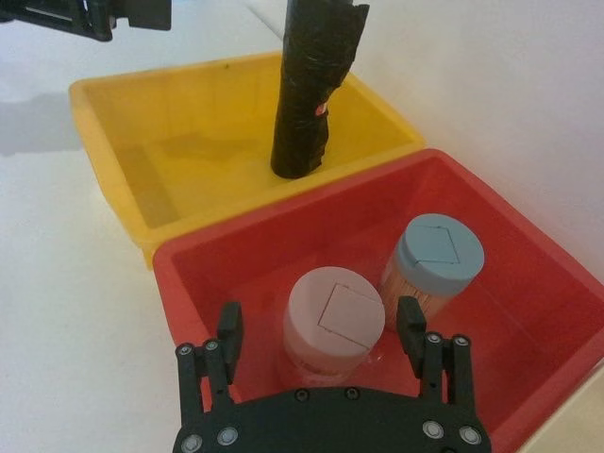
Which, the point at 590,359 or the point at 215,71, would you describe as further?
the point at 215,71

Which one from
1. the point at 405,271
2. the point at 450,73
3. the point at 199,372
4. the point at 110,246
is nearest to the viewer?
the point at 199,372

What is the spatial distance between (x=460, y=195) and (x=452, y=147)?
8.0 centimetres

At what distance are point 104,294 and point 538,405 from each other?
0.909ft

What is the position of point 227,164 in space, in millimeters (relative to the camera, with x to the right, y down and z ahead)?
(-71, -58, 348)

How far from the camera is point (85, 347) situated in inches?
9.66

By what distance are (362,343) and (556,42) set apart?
0.260 metres

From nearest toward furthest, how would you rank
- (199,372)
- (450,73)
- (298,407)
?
(298,407), (199,372), (450,73)

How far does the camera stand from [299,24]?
229 mm

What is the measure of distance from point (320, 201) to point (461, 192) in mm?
120

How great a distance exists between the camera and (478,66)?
1.030 ft

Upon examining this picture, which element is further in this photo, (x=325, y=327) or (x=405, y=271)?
(x=405, y=271)

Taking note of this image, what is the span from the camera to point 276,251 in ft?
0.868

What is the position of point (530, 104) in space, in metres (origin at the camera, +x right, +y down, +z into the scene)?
(0.180, -0.097, 0.291)

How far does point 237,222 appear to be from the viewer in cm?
22.8

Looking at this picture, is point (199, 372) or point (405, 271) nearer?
point (199, 372)

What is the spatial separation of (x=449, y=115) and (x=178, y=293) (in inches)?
11.40

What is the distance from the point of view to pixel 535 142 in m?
0.296

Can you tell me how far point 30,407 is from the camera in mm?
225

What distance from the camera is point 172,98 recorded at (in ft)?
1.089

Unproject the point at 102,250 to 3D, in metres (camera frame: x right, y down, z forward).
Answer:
(-0.156, 0.019, 0.285)

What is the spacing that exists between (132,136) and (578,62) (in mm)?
361

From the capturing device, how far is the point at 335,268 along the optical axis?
0.670 ft
